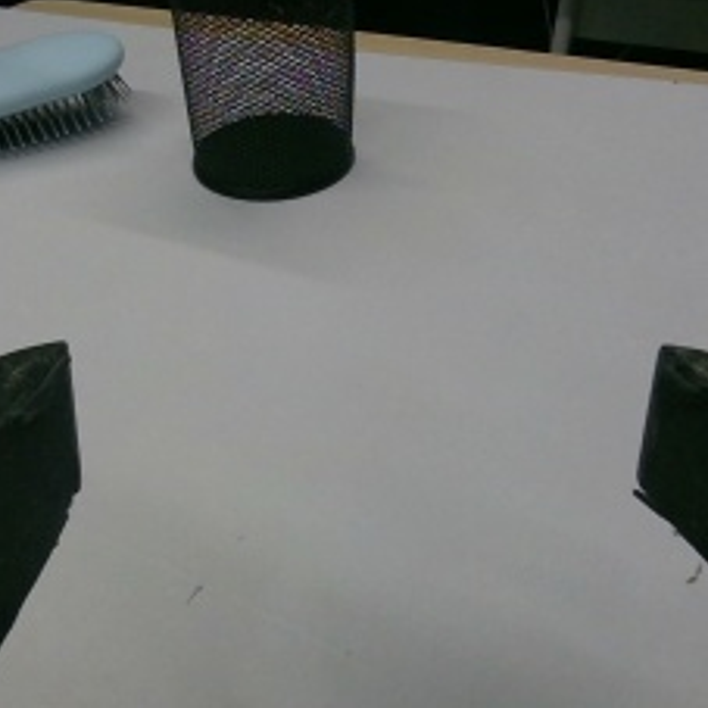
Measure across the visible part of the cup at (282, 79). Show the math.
Physical span ~ 7.7 cm
Endpoints: (182, 79), (354, 79)
Span in pixels = 354 - 182 = 172 px
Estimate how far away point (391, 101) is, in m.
0.401
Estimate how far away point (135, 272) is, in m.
0.286
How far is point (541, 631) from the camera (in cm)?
16.5
